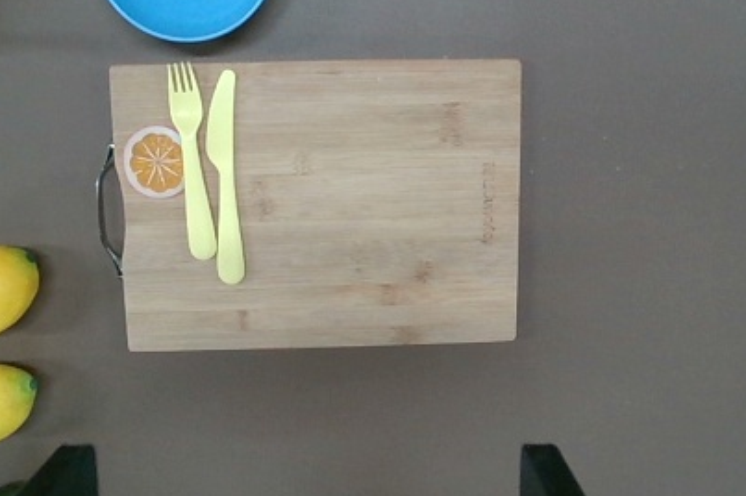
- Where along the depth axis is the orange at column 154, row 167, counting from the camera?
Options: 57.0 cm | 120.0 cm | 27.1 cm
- 57.0 cm
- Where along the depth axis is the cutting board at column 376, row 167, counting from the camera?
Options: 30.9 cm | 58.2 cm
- 58.2 cm
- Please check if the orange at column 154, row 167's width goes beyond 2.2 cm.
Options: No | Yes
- Yes
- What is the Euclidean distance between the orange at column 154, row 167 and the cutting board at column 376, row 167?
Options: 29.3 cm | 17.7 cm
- 17.7 cm
